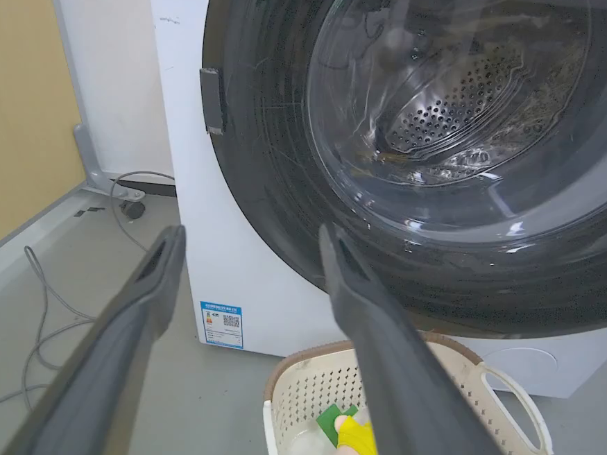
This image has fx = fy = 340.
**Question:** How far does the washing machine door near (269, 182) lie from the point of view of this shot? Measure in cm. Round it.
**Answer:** 37

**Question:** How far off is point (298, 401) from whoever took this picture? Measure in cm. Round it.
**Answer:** 50

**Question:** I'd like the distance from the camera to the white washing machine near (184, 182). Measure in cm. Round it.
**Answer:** 41

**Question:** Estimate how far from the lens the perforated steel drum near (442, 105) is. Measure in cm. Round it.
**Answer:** 38

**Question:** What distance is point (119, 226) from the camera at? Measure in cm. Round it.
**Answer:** 94

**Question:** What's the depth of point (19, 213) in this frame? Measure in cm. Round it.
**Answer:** 76

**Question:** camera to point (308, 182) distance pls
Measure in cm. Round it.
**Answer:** 39

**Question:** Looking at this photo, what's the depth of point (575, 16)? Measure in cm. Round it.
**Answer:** 31

